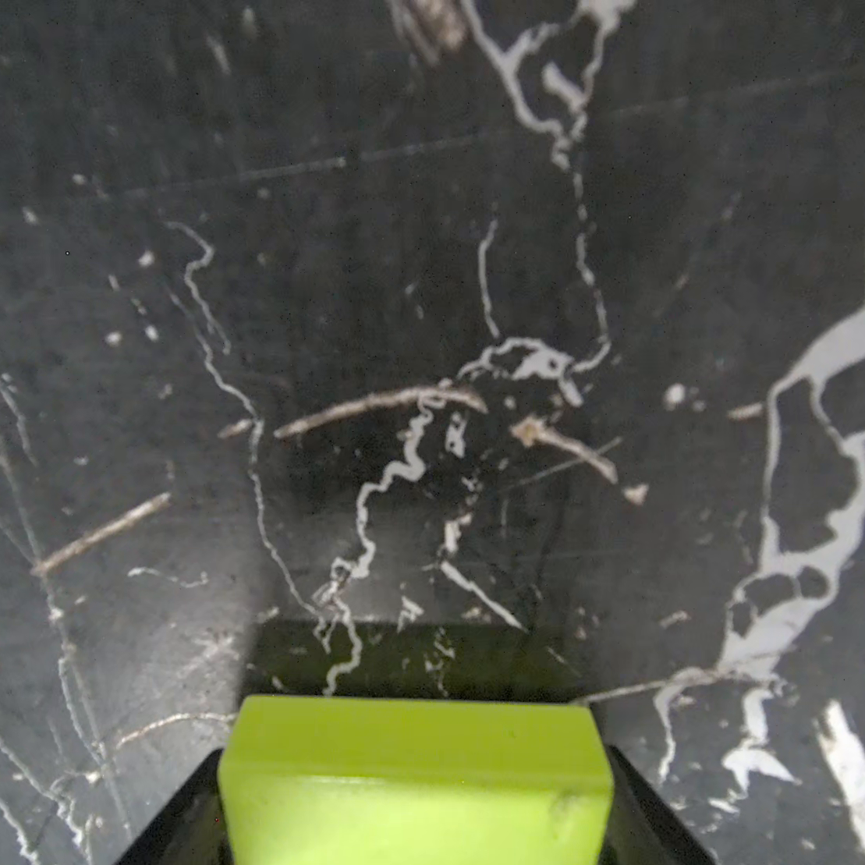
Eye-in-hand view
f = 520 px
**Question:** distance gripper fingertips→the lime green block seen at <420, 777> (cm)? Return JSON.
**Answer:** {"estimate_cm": 1.7}

